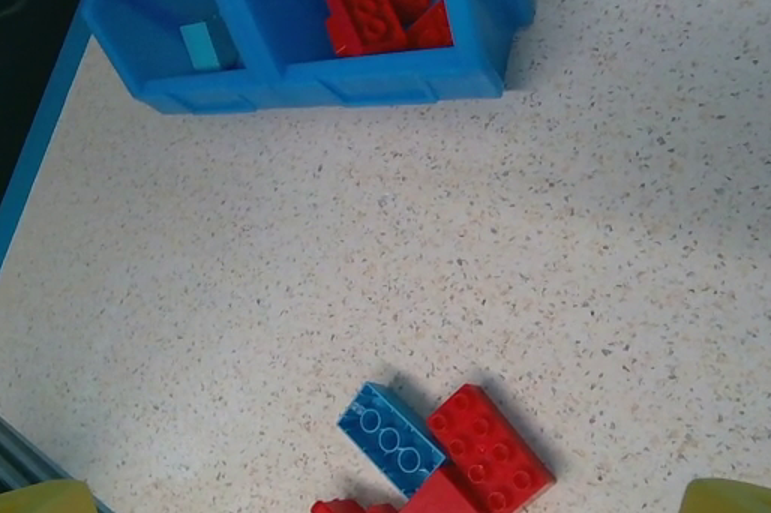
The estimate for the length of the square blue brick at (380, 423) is 6.1 cm.
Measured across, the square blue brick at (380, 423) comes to 3.5 cm.
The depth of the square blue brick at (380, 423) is 32.4 cm.
